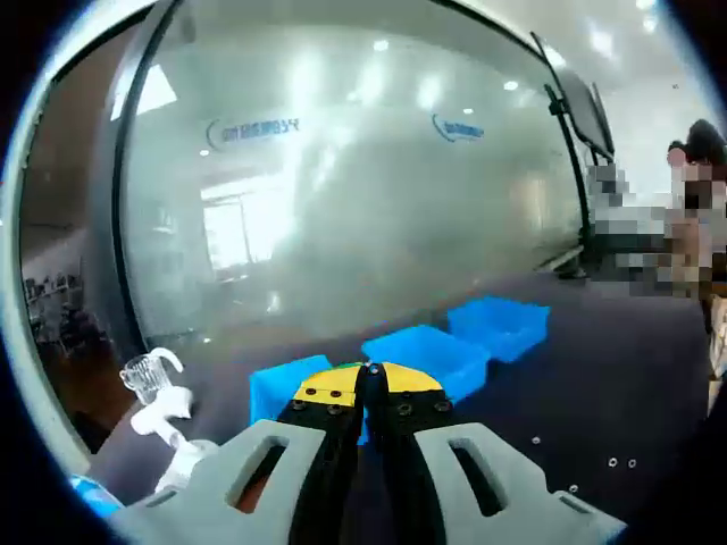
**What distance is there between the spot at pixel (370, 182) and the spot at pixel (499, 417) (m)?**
0.558

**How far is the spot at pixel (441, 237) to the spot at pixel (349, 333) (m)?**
0.362

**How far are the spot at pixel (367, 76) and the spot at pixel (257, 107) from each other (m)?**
0.335

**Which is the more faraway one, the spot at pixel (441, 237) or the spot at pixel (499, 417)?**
spot at pixel (441, 237)

